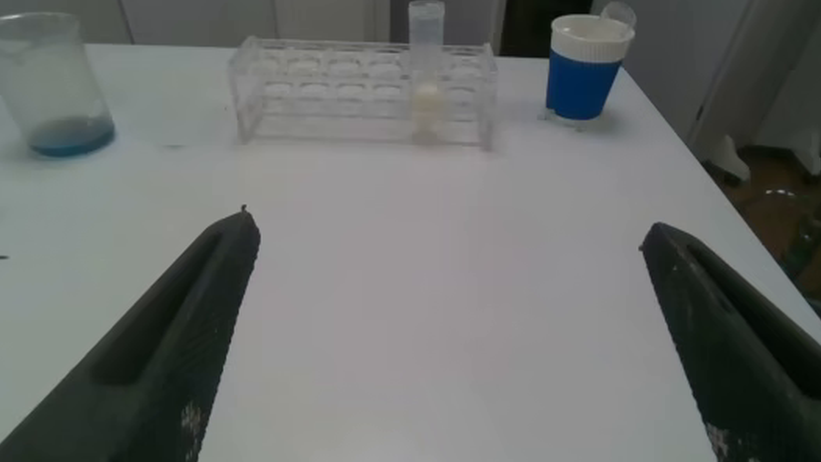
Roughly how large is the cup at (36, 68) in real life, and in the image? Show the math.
True span ≈ 12.2 cm
Edge pixels: (18, 14), (67, 155)
Span in the image = √((67 − 18)² + (155 − 14)²) = 149 px
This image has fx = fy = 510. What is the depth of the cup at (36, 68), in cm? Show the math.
Depth = focal length × true span / span in the image = 510 × 12.2 / 149 = 41.8 cm
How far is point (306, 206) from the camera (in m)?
0.406
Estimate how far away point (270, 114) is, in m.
0.505
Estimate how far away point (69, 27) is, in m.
0.417
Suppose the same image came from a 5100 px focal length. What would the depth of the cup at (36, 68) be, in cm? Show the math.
Depth = focal length × true span / span in the image = 5100 × 12.2 / 149 = 417.6 cm
